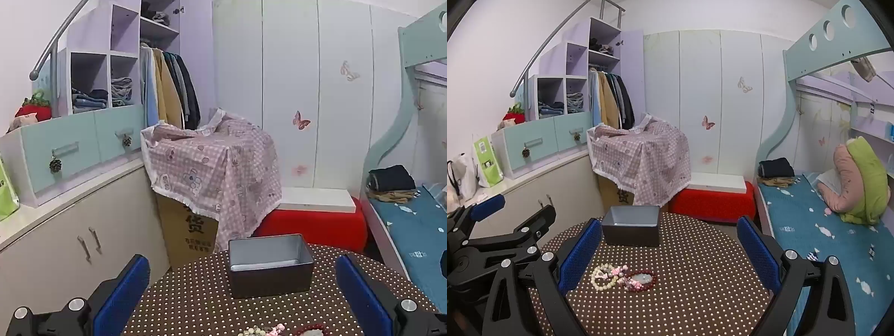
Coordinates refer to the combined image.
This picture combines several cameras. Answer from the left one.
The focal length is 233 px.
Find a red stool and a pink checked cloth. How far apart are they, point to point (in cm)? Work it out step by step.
Red stool: pixel (311, 229), depth ≈ 145.4 cm
Pink checked cloth: pixel (213, 168), depth ≈ 97.6 cm
Gap in the image plane ≈ 65.8 cm
Depth gap = 145.4 - 97.6 = 47.8 cm
Distance = √(gap in the image plane² + depth gap²) = √(65.8² + 47.8²) = 81.3 cm
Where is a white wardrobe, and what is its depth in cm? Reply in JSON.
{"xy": [292, 90], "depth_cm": 148.2}
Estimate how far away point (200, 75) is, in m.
1.494
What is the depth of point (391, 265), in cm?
92.4
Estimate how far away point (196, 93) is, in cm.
154.5
